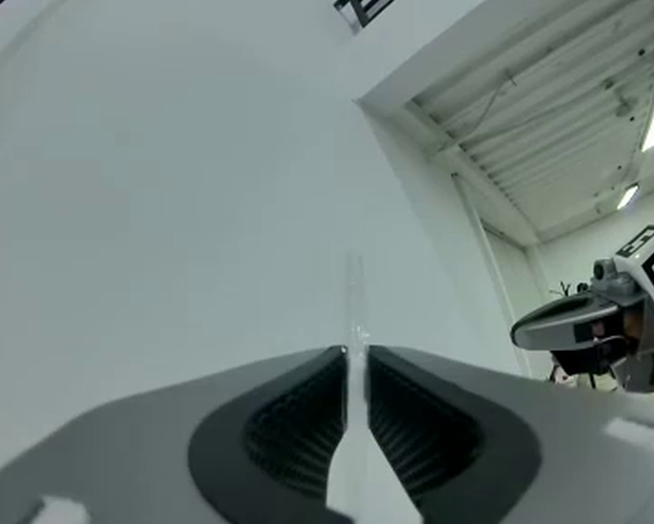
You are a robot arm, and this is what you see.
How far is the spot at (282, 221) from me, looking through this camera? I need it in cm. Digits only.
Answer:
60.7
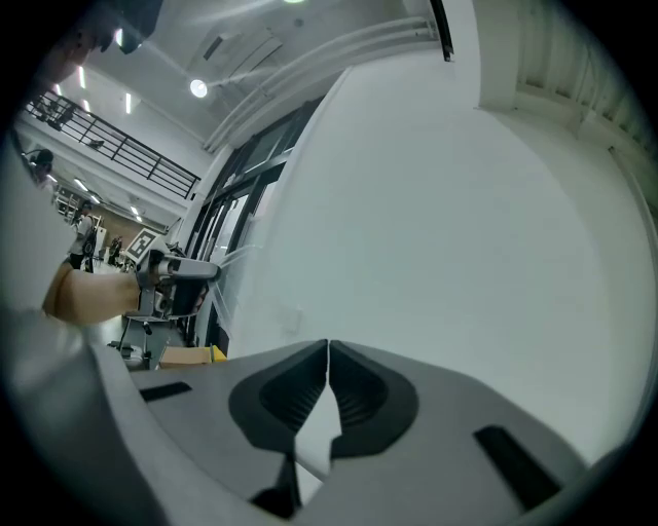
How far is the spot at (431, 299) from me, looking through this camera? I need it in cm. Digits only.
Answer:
37.5
